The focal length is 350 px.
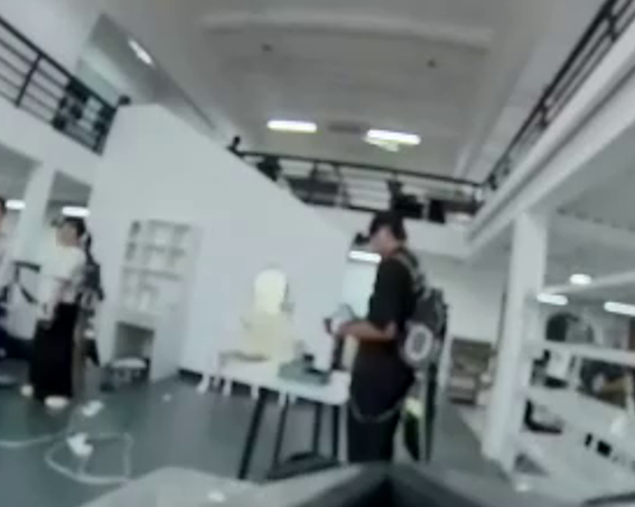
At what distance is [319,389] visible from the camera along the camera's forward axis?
167.9cm

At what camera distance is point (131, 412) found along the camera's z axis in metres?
2.636

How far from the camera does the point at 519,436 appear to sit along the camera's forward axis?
2332 millimetres

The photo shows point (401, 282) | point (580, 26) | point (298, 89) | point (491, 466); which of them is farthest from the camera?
point (298, 89)

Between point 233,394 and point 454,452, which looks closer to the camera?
point 454,452

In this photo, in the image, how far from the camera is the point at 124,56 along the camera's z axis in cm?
597.5

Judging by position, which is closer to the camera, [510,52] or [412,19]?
[510,52]

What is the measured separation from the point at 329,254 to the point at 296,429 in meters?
1.978

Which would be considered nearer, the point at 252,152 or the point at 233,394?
the point at 233,394

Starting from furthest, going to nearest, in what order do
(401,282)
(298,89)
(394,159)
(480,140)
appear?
(394,159)
(298,89)
(480,140)
(401,282)

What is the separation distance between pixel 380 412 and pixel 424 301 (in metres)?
0.549

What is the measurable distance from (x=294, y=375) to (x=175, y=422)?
157.7cm

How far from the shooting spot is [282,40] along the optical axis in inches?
247.87

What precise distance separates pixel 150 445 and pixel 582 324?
319.8cm

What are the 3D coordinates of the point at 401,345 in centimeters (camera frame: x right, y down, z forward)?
(36.7, 40.9, 148.4)

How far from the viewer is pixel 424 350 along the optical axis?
4.738ft

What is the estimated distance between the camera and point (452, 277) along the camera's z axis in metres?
5.158

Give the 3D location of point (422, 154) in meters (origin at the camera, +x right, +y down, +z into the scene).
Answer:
(2.750, -2.721, 9.048)

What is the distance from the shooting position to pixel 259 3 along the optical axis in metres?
5.629

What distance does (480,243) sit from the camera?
14.312 feet

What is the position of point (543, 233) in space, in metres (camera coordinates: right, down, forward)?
(2.032, -0.222, 2.775)

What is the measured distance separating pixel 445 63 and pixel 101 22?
5969mm

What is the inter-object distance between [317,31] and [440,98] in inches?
111.93
